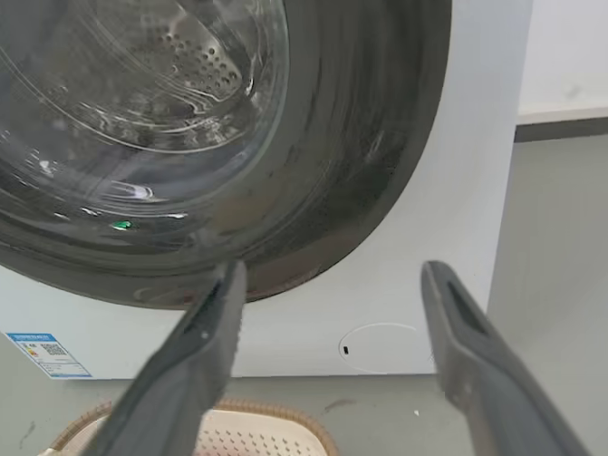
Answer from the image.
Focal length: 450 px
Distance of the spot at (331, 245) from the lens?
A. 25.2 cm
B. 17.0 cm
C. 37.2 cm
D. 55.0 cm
C. 37.2 cm
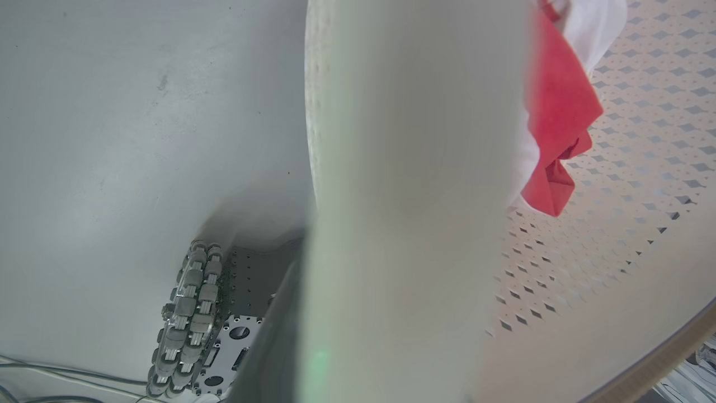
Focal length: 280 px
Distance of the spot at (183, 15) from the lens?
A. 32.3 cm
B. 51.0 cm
A. 32.3 cm
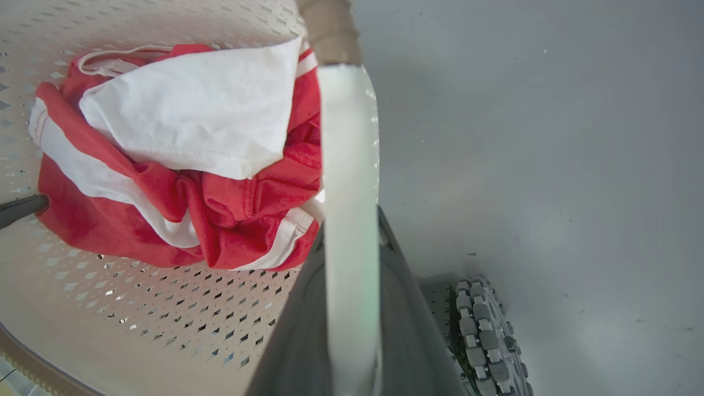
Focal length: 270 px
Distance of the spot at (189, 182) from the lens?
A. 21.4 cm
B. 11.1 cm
A. 21.4 cm
